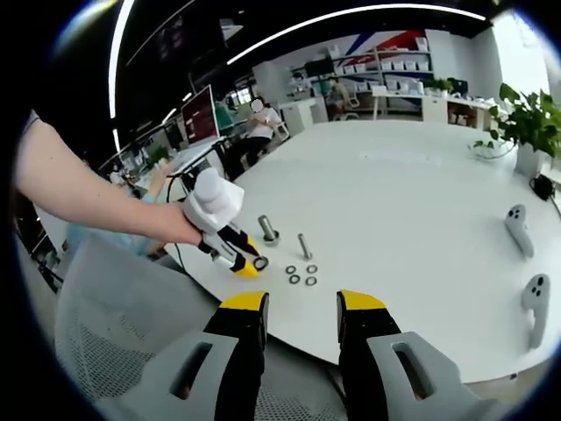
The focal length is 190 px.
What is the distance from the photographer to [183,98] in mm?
3727

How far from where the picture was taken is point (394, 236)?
314mm

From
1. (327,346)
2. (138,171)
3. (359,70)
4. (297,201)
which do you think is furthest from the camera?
(359,70)

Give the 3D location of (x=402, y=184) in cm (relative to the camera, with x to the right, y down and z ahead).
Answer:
(28.2, -7.2, 42.5)

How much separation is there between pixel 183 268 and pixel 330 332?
39.0 cm

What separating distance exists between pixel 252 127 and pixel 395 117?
3299mm

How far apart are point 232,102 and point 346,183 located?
217.51 inches

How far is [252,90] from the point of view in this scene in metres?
4.79

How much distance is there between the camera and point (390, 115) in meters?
3.78

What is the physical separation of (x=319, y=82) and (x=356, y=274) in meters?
4.37

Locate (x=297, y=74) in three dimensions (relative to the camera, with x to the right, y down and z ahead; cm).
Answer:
(7.4, -376.2, 406.2)

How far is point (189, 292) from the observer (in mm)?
331

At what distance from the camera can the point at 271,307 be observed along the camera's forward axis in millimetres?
272

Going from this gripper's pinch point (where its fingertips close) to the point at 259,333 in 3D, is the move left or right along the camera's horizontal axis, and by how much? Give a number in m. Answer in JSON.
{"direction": "left", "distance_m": 0.027}

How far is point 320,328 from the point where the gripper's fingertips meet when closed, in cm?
14.9

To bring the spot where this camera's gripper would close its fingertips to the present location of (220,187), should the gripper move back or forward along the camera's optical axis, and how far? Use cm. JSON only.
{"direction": "forward", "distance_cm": 8.9}

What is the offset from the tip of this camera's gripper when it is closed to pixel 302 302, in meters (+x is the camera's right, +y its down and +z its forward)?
(0.001, 0.086, 0.140)

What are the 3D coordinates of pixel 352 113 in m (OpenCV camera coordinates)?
(1.501, -2.552, 4.181)

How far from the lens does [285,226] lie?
0.42 meters

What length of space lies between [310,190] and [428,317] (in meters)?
0.42

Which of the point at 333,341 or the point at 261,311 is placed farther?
the point at 333,341

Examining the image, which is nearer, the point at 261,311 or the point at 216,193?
the point at 261,311

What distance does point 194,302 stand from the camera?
12.19 inches

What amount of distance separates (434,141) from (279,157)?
70.5cm

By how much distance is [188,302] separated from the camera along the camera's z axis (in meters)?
0.30

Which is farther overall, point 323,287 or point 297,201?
point 297,201

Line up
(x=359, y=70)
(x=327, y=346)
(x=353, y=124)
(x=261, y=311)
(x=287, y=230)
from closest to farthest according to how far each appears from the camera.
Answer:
(x=261, y=311), (x=327, y=346), (x=287, y=230), (x=353, y=124), (x=359, y=70)
